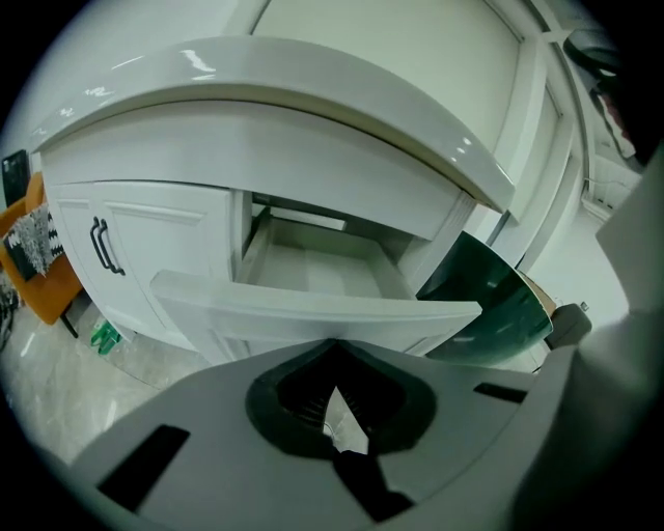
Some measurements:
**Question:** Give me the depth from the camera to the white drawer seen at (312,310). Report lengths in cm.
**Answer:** 9.8 cm

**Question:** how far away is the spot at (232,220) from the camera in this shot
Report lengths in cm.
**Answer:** 18.1 cm

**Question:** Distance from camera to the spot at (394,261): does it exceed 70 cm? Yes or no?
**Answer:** no

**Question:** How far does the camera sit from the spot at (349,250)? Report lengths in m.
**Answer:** 0.355 m

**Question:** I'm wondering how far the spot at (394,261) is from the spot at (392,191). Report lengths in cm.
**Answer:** 17.0 cm

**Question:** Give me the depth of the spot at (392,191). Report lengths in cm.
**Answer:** 17.3 cm

